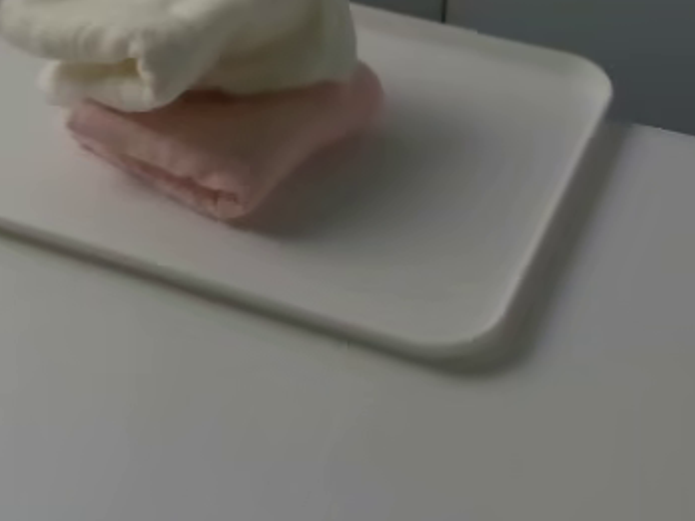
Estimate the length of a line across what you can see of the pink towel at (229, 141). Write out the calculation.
Actual size ≈ 6.1 cm
Opposite edges: (223, 97), (240, 218)
Size in pixels = sqrt((240 - 223)^2 + (218 - 97)^2) = 122 px
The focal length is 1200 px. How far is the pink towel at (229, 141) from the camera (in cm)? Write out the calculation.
Distance from the camera = focal length * actual size / size in pixels = 1200 * 6.1 / 122 = 60.0 cm
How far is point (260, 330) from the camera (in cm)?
55.1
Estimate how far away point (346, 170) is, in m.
0.630
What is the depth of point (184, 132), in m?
0.583
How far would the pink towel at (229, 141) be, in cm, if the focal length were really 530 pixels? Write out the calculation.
Distance from the camera = focal length * actual size / size in pixels = 530 * 6.1 / 122 = 26.5 cm
